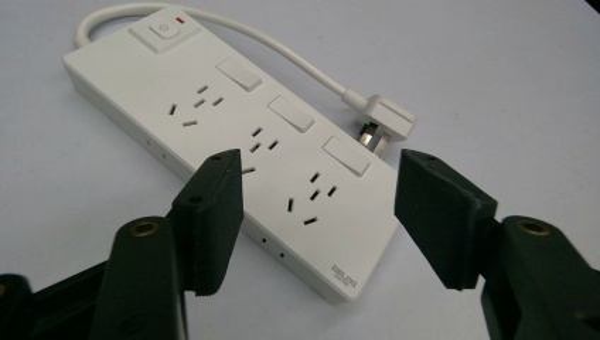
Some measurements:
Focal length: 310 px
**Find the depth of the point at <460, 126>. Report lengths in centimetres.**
Approx. 26.8 centimetres

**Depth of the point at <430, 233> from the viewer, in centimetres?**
Approx. 9.0 centimetres

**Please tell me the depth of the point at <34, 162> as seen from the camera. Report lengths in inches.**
Approx. 6.7 inches

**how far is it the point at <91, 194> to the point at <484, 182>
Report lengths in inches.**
Approx. 10.8 inches

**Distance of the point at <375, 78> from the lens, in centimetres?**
Approx. 27.0 centimetres

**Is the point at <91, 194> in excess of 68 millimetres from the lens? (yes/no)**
Yes

